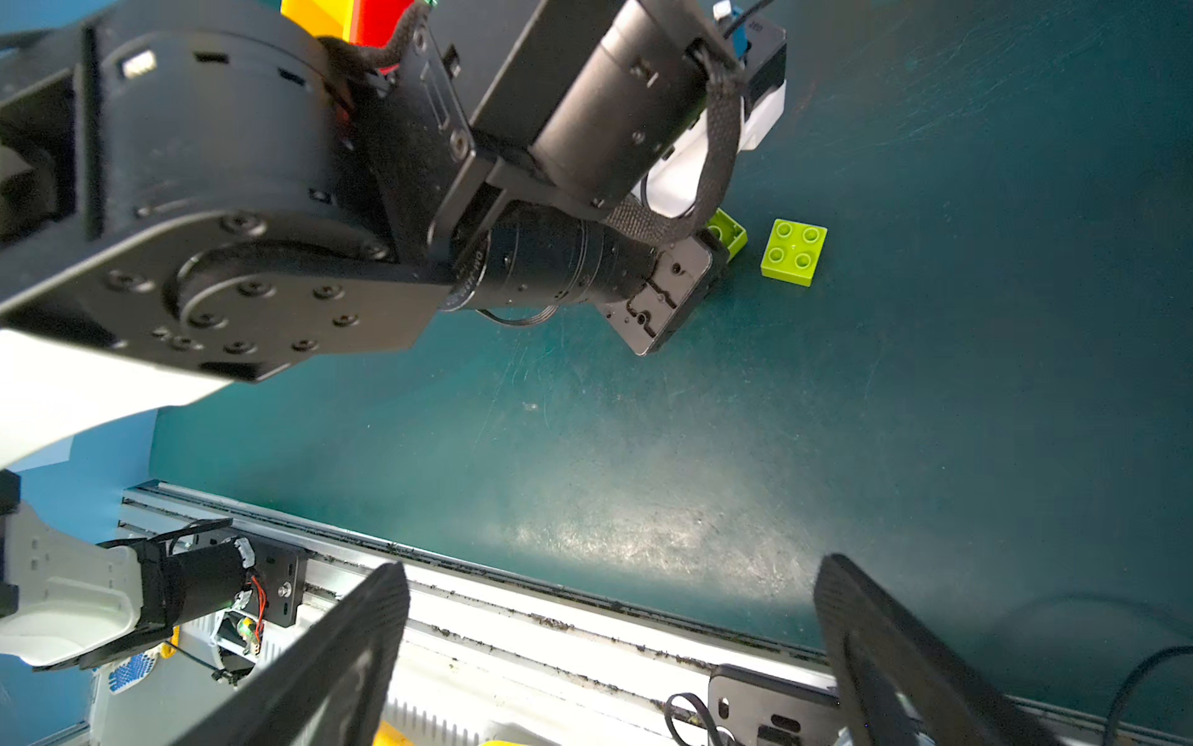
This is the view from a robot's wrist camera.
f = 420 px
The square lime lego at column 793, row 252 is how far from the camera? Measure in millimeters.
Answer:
around 269 millimeters
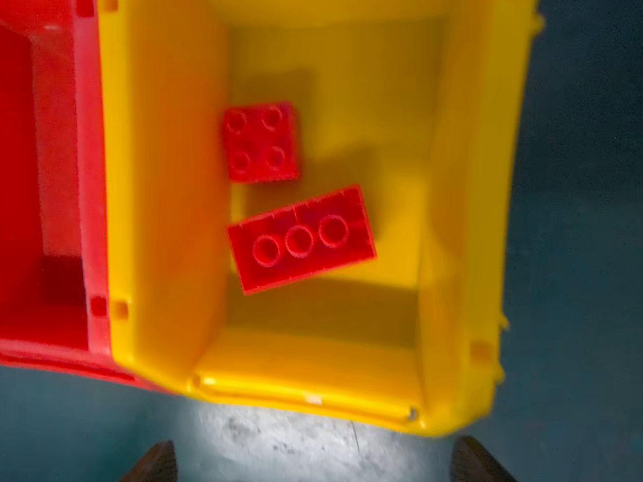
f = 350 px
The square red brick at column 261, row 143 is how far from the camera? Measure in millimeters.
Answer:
around 152 millimeters
